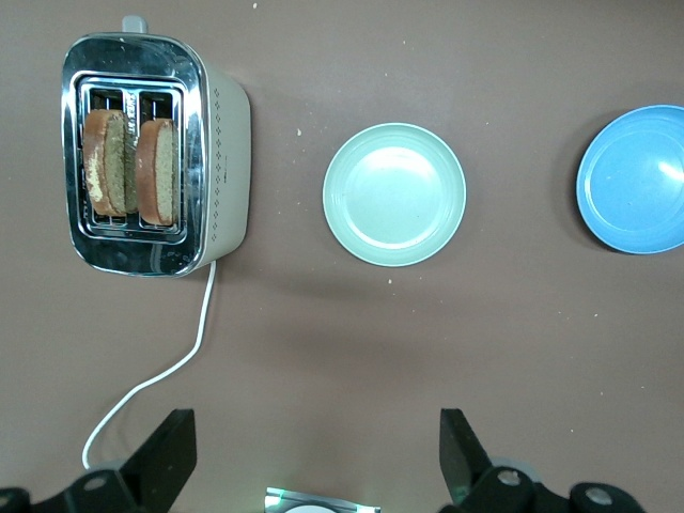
Prompt: Tell me how much farther the gripper must advance to line up with the toaster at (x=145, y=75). No need to be exact.
Response: 27 cm

Prompt: How far are the pincers' tips from the bread slice at (x=155, y=154)? No need to be exact.
Response: 32 cm

Prompt: I need to point straight at the toaster. How much left/right, how much up/down? No need to be exact.
Response: left by 19 cm, then up by 23 cm

